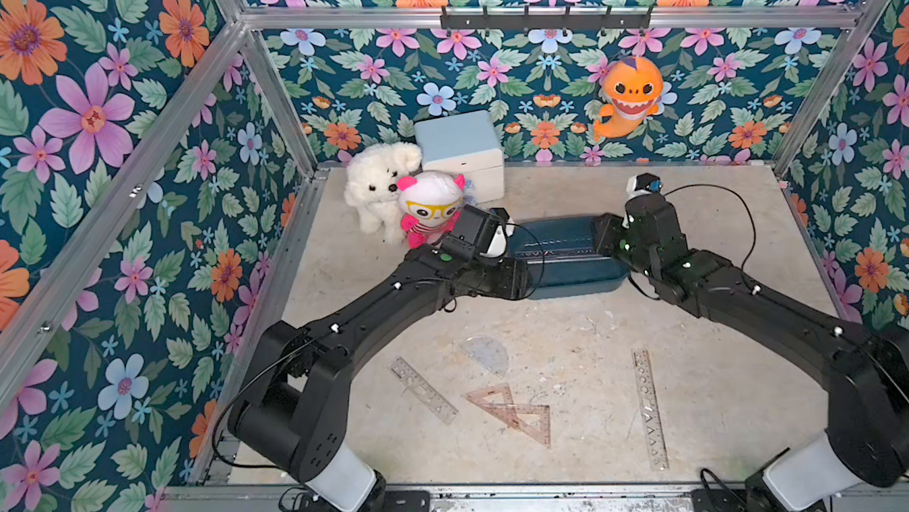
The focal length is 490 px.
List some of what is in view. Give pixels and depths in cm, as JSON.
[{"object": "clear short ruler", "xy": [443, 409], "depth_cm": 86.0}, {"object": "pink triangle set square", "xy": [507, 410], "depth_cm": 85.7}, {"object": "pink small triangle square", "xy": [535, 421], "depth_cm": 84.7}, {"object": "orange shark plush toy", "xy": [633, 85], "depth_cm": 98.3}]
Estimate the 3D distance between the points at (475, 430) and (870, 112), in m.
0.956
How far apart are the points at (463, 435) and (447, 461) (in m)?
0.047
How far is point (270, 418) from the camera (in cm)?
46.0
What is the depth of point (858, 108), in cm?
99.9
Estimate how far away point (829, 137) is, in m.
1.084
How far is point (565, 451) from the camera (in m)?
0.819
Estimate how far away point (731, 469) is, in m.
0.804
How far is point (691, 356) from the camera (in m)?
0.924
